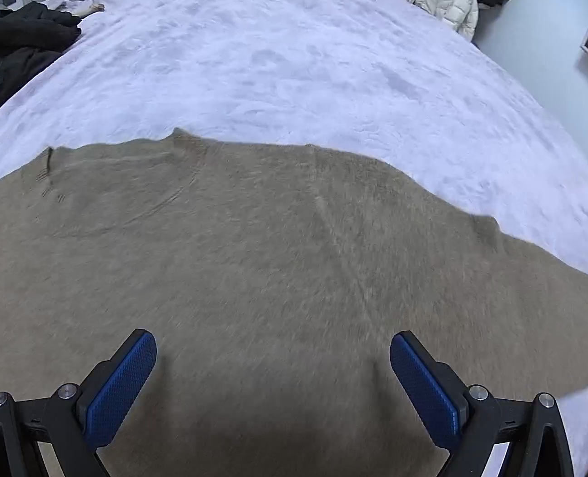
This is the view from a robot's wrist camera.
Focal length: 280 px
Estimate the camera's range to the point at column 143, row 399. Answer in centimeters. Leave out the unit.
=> 11
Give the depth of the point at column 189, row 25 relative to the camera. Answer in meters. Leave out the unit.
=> 0.33
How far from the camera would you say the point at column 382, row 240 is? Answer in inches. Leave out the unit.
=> 6
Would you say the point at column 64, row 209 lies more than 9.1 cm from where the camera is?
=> yes
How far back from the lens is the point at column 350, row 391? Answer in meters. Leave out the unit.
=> 0.12
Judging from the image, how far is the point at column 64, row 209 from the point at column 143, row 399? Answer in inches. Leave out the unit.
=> 6
